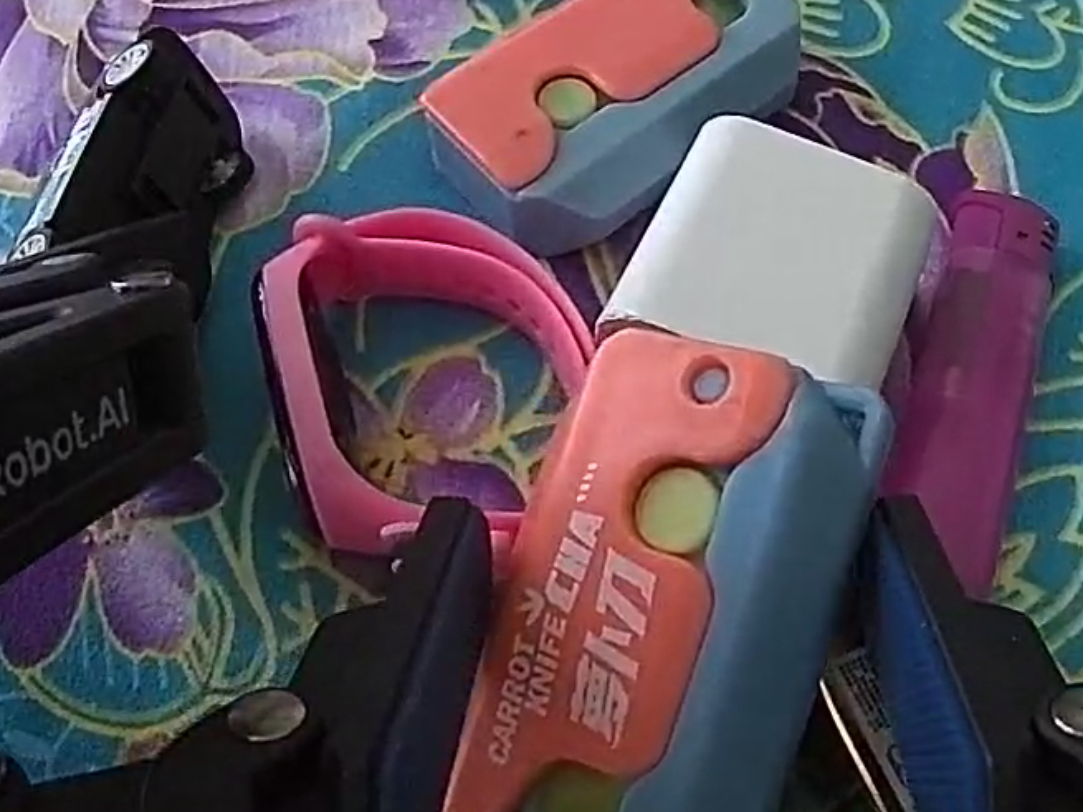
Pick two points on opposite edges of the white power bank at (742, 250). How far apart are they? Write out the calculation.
Real size ≈ 4.0 cm
Edge pixels: (654, 219), (907, 310)
Size in the image = √((907 - 654)² + (310 - 219)²) = 269 px
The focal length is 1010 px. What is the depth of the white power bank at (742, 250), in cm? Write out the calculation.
Depth = focal length × real size / size in the image = 1010 × 4.0 / 269 = 15.0 cm
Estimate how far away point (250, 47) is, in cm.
20.6
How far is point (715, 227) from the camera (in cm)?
15.1
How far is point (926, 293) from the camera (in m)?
0.17
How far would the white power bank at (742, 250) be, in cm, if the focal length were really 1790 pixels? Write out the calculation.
Depth = focal length × real size / size in the image = 1790 × 4.0 / 269 = 26.6 cm
